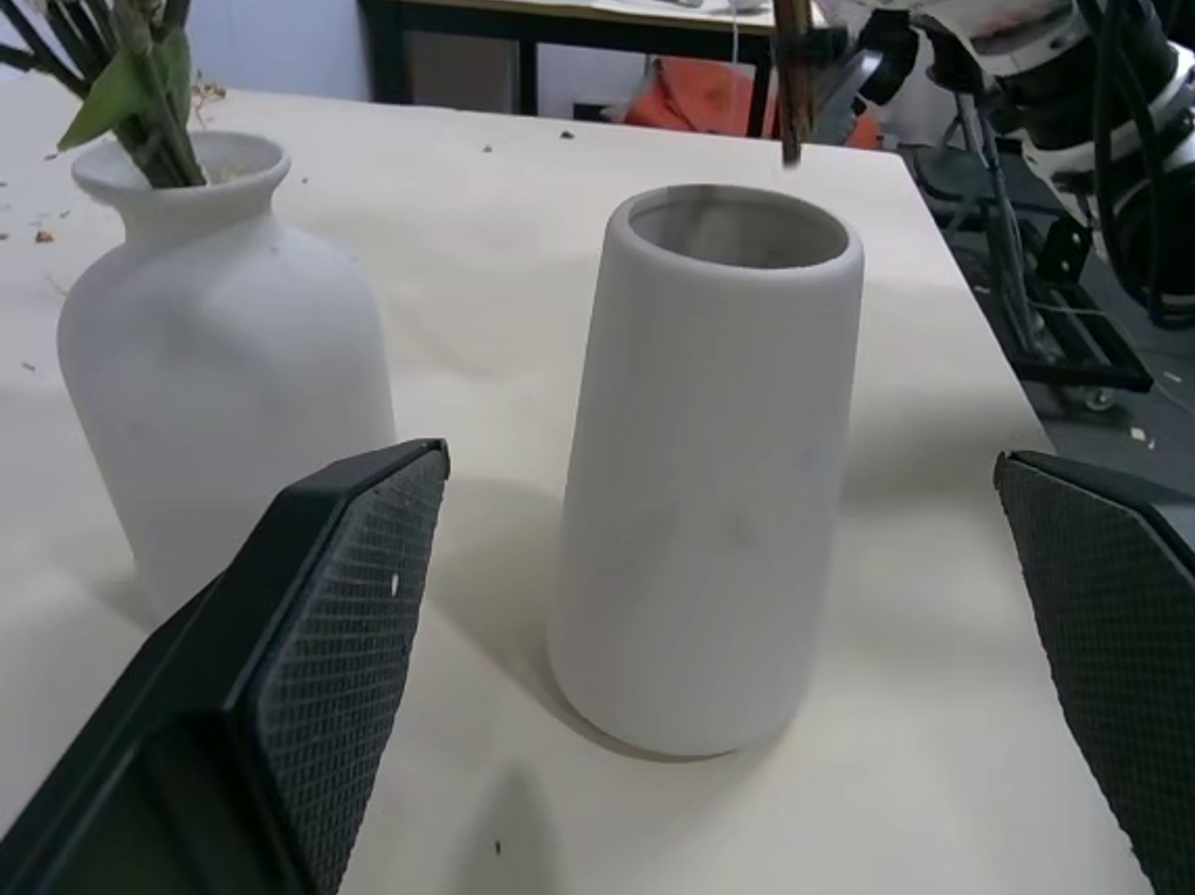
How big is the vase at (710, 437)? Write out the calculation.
Actual span ≈ 14.7 cm
Endpoints: (666, 754), (745, 190)
Span in pixels = sqrt((745 - 666)^2 + (754 - 190)^2) = 570 px
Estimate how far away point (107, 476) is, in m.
0.21
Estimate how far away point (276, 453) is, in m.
0.21
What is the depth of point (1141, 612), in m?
0.07
